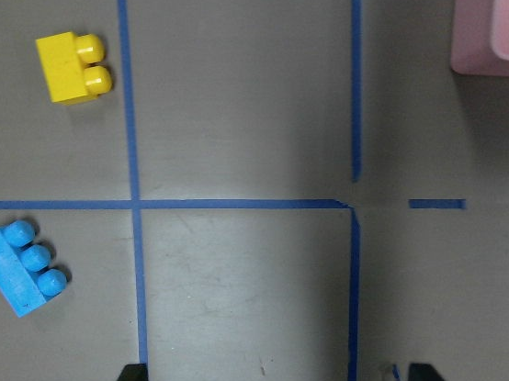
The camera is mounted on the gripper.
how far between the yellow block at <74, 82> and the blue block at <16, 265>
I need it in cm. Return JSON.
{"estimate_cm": 20.0}
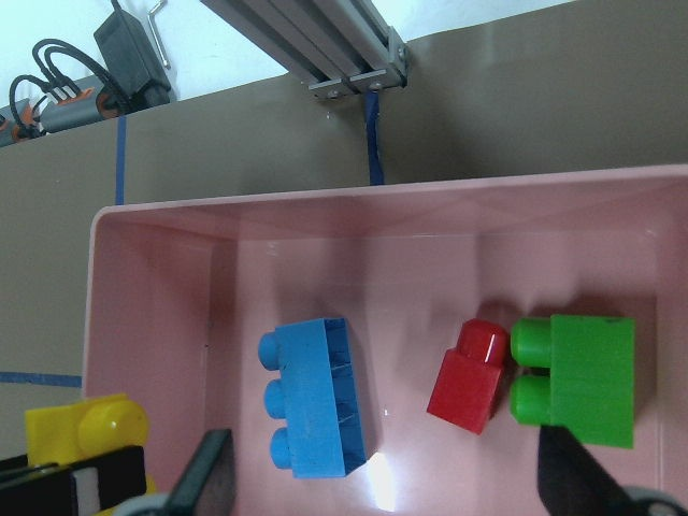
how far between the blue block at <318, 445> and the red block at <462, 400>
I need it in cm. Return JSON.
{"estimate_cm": 9.2}
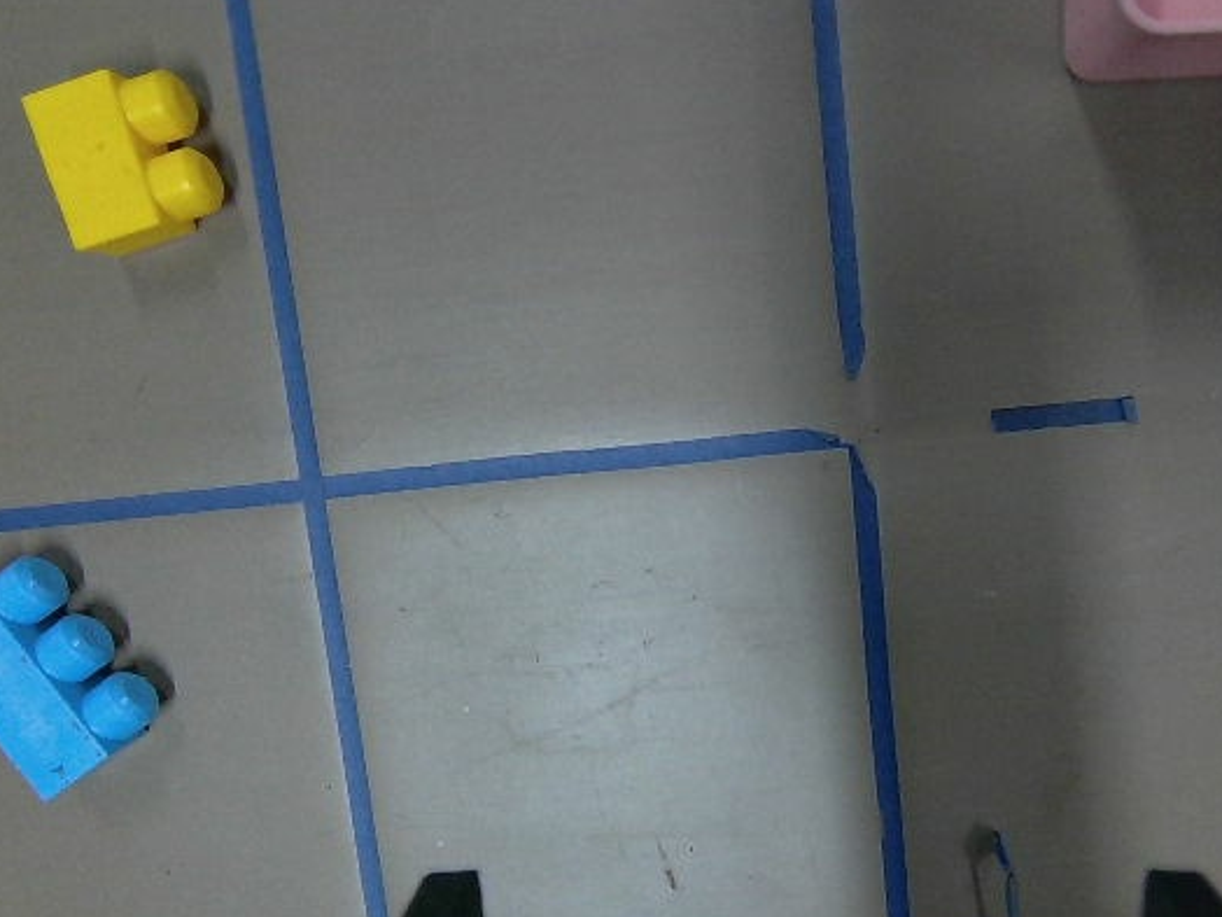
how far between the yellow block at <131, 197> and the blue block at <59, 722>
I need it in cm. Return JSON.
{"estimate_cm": 22.2}
